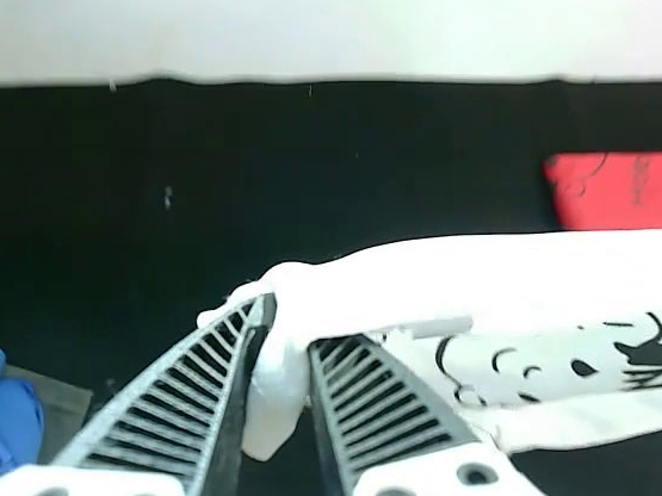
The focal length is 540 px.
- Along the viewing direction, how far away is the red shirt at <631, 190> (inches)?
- 20.0 in.
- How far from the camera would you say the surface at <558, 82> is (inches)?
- 24.0 in.
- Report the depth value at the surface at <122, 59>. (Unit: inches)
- 21.2 in.
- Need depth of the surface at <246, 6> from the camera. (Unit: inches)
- 19.8 in.
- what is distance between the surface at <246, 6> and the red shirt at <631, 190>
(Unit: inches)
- 15.8 in.
